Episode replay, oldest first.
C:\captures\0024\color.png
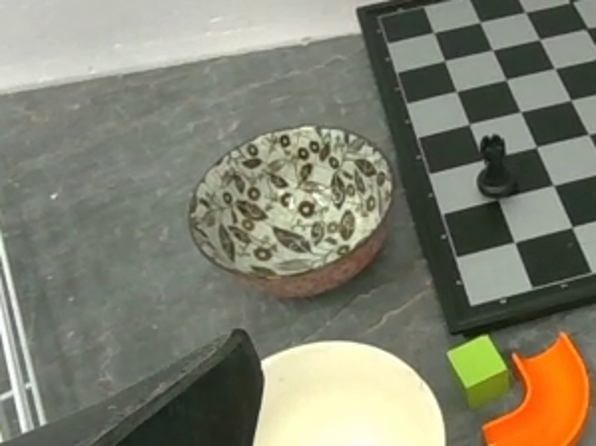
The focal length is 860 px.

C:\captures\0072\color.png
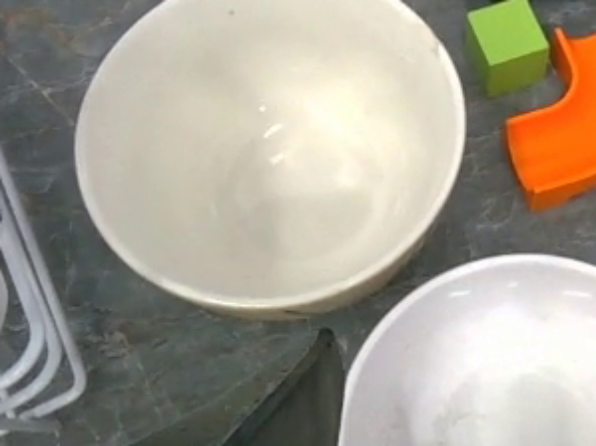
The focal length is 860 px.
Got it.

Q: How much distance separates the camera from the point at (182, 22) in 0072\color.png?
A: Approximately 11.7 in.
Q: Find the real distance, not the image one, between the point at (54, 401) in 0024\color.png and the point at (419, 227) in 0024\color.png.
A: roughly 8.7 in
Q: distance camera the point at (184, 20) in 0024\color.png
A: Depth: 28.2 in.
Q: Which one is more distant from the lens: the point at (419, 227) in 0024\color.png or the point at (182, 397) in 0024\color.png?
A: Farther: the point at (419, 227) in 0024\color.png
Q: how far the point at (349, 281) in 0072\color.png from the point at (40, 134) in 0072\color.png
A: It comes to 6.5 in.
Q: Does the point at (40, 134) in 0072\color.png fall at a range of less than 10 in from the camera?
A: no
